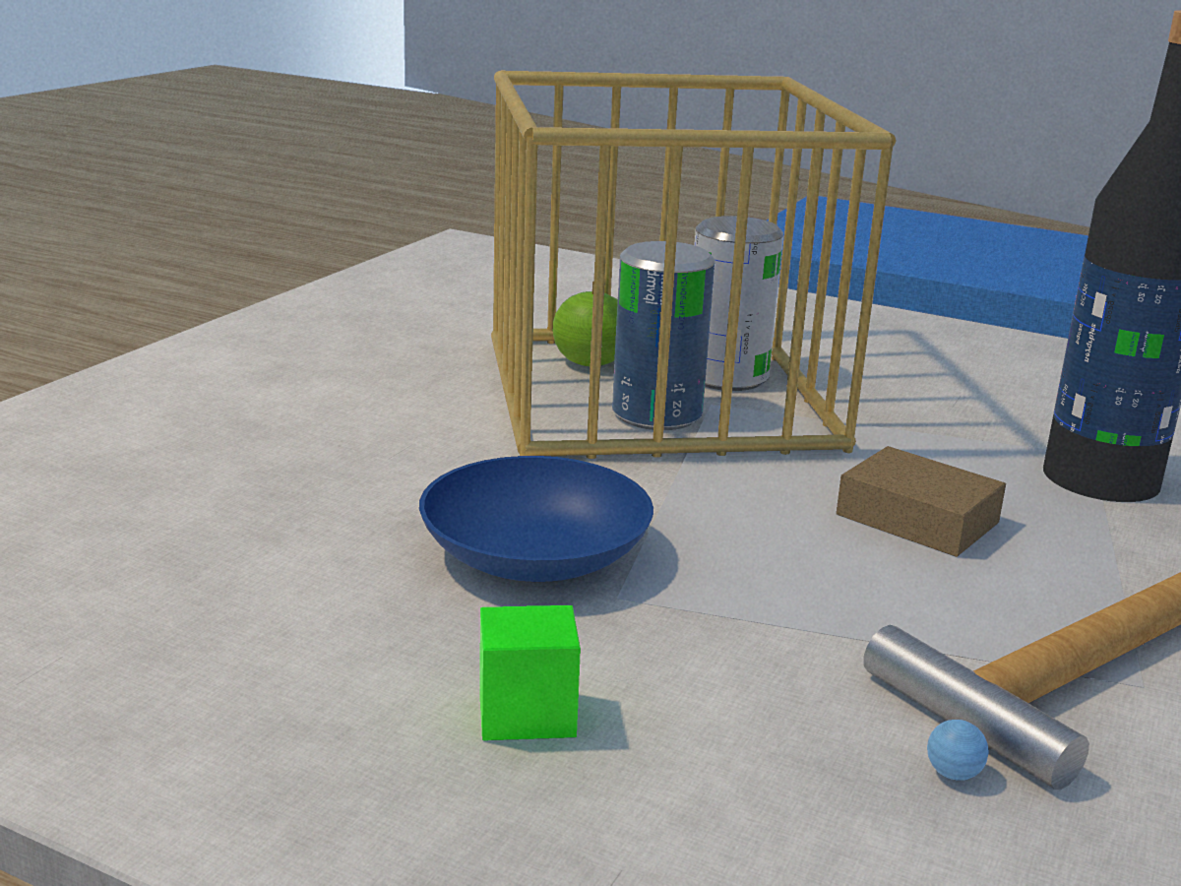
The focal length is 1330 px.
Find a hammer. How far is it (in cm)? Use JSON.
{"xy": [1025, 678], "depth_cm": 63.0}
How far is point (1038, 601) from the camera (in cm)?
74.1
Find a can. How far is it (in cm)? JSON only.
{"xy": [751, 299], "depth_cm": 98.7}
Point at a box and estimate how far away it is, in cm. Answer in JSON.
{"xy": [920, 500], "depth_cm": 78.9}
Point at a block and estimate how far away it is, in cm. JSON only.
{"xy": [528, 672], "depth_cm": 59.1}
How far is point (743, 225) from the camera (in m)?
0.842
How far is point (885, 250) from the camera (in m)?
2.584
